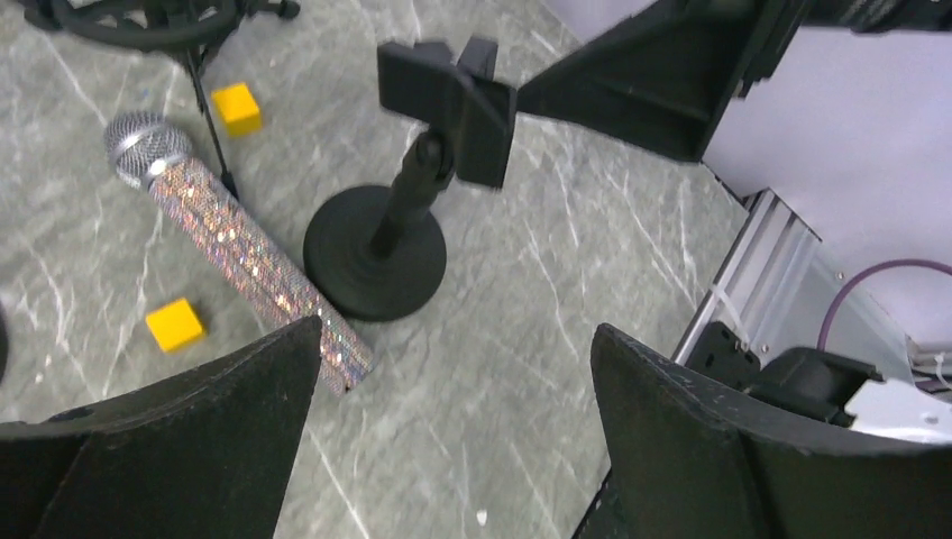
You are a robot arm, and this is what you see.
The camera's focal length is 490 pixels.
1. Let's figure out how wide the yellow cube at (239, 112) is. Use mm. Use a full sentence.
The real width of the yellow cube at (239, 112) is roughly 27 millimetres.
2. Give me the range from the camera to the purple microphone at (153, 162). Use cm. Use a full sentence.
The range from the camera to the purple microphone at (153, 162) is 30 centimetres.
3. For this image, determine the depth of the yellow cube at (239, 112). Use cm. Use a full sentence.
The yellow cube at (239, 112) is at a depth of 35 centimetres.
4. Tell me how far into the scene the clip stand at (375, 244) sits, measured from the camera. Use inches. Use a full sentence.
The range from the camera to the clip stand at (375, 244) is 14 inches.
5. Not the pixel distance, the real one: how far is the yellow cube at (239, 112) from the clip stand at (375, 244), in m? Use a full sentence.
In the real scene, the yellow cube at (239, 112) and the clip stand at (375, 244) are separated by 0.14 metres, point to point.
